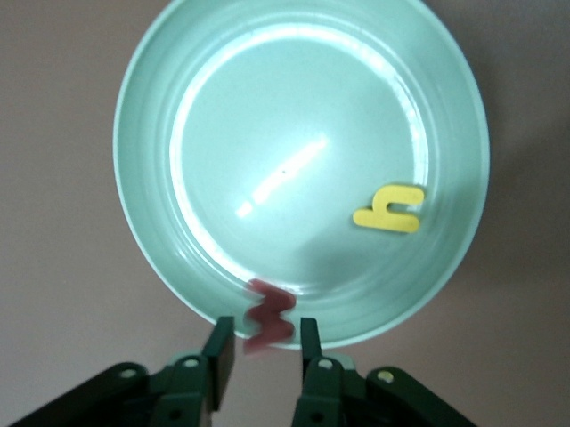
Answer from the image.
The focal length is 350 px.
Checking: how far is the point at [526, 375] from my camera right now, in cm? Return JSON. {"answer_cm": 19}
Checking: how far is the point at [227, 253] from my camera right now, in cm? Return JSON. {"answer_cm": 22}
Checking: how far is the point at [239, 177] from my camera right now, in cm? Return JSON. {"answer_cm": 21}
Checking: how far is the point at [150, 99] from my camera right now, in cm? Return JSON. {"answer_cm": 20}
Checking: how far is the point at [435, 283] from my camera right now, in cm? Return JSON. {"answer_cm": 17}
